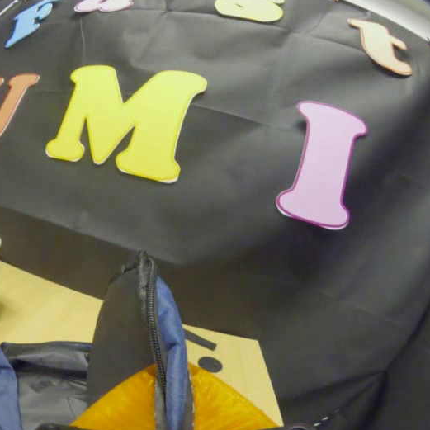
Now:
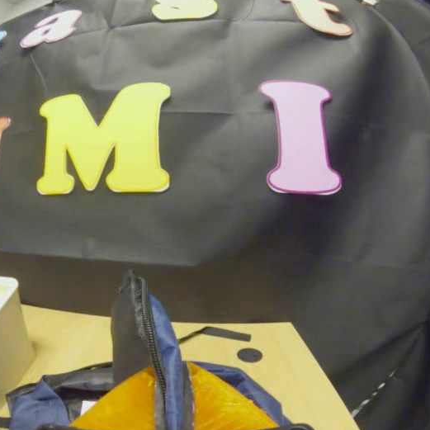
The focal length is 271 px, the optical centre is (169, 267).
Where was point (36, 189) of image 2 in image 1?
[45, 150]
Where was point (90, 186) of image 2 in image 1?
[98, 160]
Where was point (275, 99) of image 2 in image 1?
[309, 120]
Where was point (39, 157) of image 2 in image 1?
[56, 119]
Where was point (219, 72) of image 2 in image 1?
[265, 79]
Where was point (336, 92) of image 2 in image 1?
[373, 128]
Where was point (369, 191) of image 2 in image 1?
[372, 235]
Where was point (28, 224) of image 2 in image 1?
[27, 185]
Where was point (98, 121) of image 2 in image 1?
[125, 98]
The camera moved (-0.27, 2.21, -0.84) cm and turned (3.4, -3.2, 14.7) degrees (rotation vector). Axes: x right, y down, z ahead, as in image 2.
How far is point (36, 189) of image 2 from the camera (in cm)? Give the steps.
Match in image 1: (45, 150)
Lens distortion: too large to triangulate
Depth by eye ≈ 61.5 cm
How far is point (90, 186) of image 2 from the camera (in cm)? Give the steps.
Match in image 1: (98, 160)
Lens distortion: too large to triangulate
Depth by eye ≈ 59.0 cm
